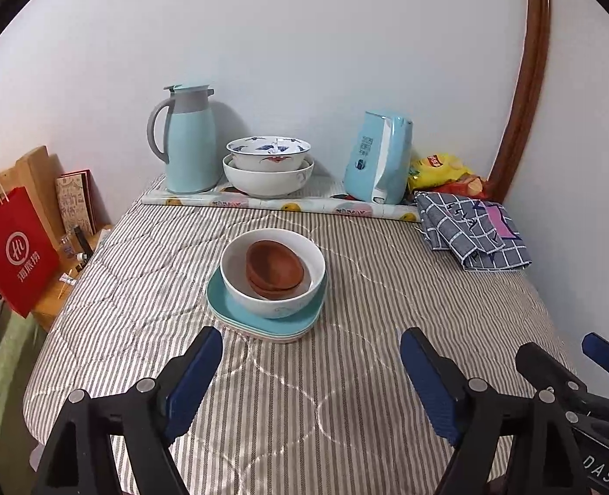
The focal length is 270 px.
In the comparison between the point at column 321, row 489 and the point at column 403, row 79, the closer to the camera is the point at column 321, row 489.
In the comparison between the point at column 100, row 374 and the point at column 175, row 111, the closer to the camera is the point at column 100, row 374.
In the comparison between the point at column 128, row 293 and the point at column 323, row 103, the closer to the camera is the point at column 128, row 293.
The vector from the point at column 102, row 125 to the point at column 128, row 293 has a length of 22 inches.
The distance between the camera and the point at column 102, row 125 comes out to 21 inches.
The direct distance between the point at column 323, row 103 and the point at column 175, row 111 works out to 13 inches.
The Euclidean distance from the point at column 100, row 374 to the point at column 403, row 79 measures 32 inches.
